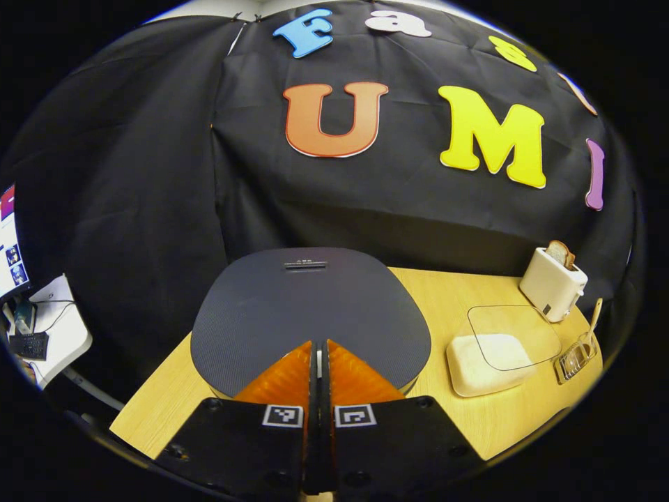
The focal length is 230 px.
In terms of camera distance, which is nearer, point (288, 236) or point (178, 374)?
point (178, 374)

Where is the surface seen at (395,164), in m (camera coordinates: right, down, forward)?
(0.156, -0.249, 0.507)

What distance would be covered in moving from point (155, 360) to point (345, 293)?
94.7 centimetres

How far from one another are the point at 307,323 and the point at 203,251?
688mm

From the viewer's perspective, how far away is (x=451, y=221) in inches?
20.73

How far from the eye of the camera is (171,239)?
57.8cm

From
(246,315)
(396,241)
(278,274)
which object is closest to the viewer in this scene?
(246,315)

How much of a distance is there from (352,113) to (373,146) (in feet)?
0.402

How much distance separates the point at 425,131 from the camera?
45.0 cm

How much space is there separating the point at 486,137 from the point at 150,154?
0.937 meters

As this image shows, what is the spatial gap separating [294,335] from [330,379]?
0.061 m

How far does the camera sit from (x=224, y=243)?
0.736 meters

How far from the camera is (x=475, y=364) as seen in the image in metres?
0.228

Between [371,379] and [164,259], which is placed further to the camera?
[164,259]

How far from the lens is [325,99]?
1.556ft

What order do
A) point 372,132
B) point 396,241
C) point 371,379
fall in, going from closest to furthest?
point 371,379 < point 372,132 < point 396,241

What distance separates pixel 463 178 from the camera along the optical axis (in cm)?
46.8

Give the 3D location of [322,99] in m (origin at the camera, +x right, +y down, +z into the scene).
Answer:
(-0.027, -0.477, 0.475)

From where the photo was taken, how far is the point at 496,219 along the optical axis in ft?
1.580

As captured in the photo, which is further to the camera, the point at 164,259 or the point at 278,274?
the point at 164,259

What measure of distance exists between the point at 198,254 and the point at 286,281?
2.058 ft

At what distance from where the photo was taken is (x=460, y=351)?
0.271 m

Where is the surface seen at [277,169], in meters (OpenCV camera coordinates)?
(-0.159, -0.262, 0.568)
